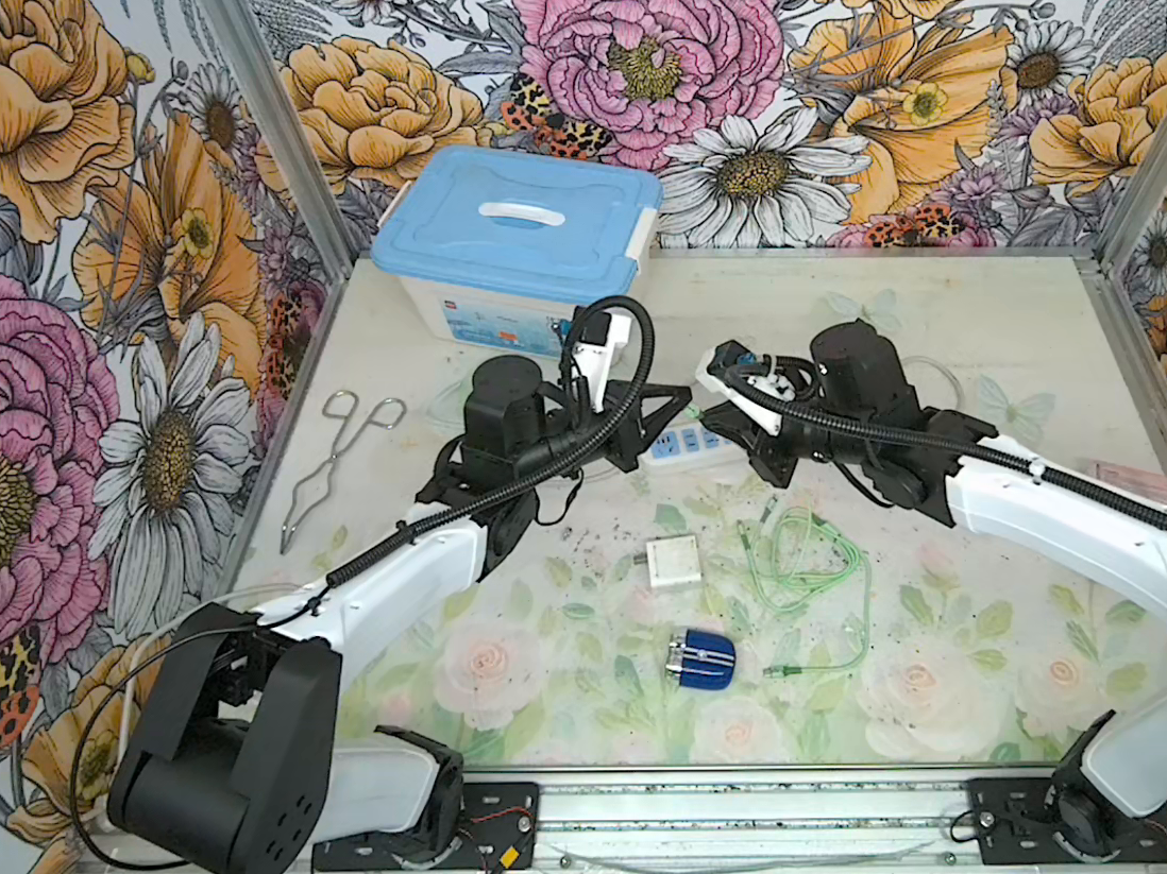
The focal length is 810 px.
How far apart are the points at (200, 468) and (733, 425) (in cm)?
62.9
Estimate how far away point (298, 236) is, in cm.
115.1
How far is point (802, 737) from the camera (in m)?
0.809
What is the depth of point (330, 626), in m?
0.471
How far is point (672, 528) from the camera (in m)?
0.955
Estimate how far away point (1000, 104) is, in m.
1.083
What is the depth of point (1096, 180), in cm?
118.5
